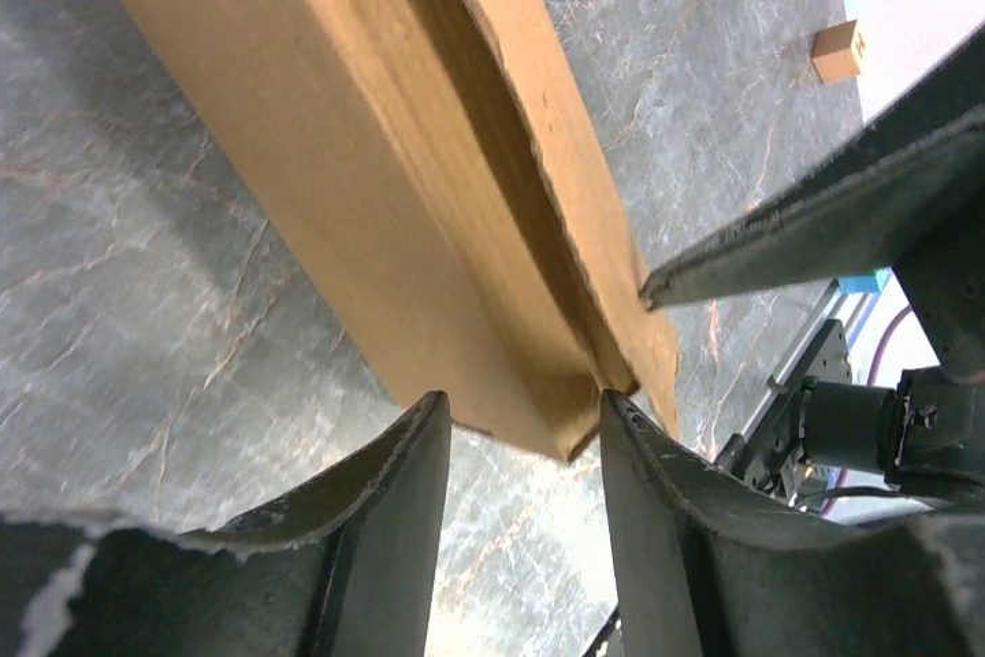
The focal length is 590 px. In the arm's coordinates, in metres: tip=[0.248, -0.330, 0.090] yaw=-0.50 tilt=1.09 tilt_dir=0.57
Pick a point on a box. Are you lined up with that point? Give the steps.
Box: at (394, 115)
Going straight down, the gripper lands at: (523, 404)
Gap right in the picture ~ -0.045 m
Gap up in the picture ~ 0.057 m
Picture right, in the arm's axes = (cos(yaw), sin(yaw)) = (cos(-0.50), sin(-0.50)) = (0.878, -0.479)
Picture up, in the arm's axes = (-sin(yaw), cos(yaw)) = (0.479, 0.878)
Move = gap right * picture right + gap up * picture up = -0.045 * (0.878, -0.479) + 0.057 * (0.479, 0.878) = (-0.012, 0.072) m
Goal = tip + move = (0.248, -0.330) + (-0.012, 0.072) = (0.236, -0.258) m
Distance to move = sqrt((-0.012)**2 + 0.072**2) = 0.073 m
Lined up (within 0.02 m)? 0.073 >= 0.02, so no
